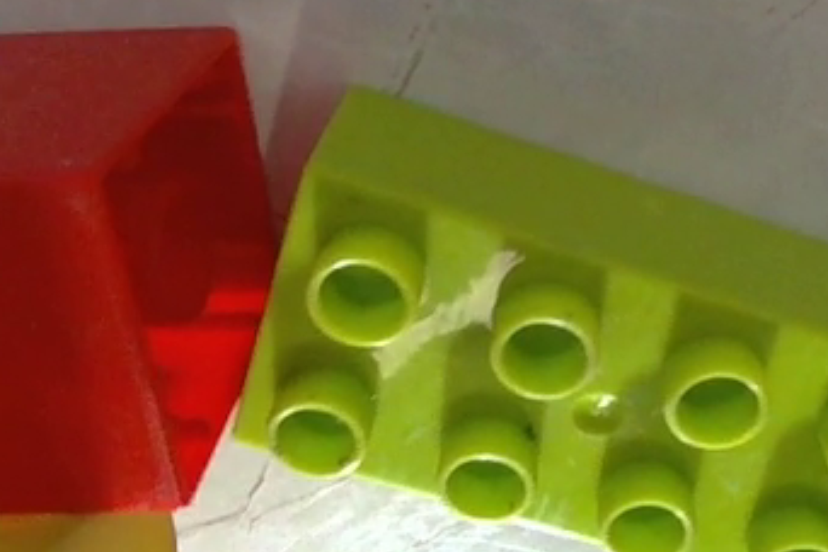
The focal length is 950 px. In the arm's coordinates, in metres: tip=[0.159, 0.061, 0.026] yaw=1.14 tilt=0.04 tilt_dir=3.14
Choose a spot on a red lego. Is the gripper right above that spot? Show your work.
Red lego: pixel (8, 274)
Spot straight below the gripper: (568, 501)
Error right in the picture ≈ -0.040 m
Error up in the picture ≈ 0.036 m
Picture right, in the arm's axes = (cos(yaw), sin(yaw)) = (cos(1.14), sin(1.14)) = (0.418, 0.909)
Picture up, in the arm's axes = (-sin(yaw), cos(yaw)) = (-0.909, 0.418)
Move = error right * picture right + error up * picture up = -0.040 * (0.418, 0.909) + 0.036 * (-0.909, 0.418) = (-0.049, -0.021) m
Target = tip + move = (0.159, 0.061) + (-0.049, -0.021) = (0.110, 0.040) m
Distance to move = sqrt((-0.049)^2 + (-0.021)^2) = 0.053 m
Lined up (within 0.02 m)? 0.053 >= 0.02, so no
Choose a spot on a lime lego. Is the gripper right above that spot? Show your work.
Lime lego: pixel (606, 383)
Spot straight below the gripper: (568, 501)
Error right in the picture ≈ 0.003 m
Error up in the picture ≈ 0.015 m
Picture right, in the arm's axes = (cos(yaw), sin(yaw)) = (cos(1.14), sin(1.14)) = (0.418, 0.909)
Picture up, in the arm's axes = (-sin(yaw), cos(yaw)) = (-0.909, 0.418)
Move = error right * picture right + error up * picture up = 0.003 * (0.418, 0.909) + 0.015 * (-0.909, 0.418) = (-0.012, 0.009) m
Target = tip + move = (0.159, 0.061) + (-0.012, 0.009) = (0.147, 0.070) m
Distance to move = sqrt((-0.012)^2 + 0.009^2) = 0.015 m
Lined up (within 0.02 m)? 0.015 < 0.02, so yes
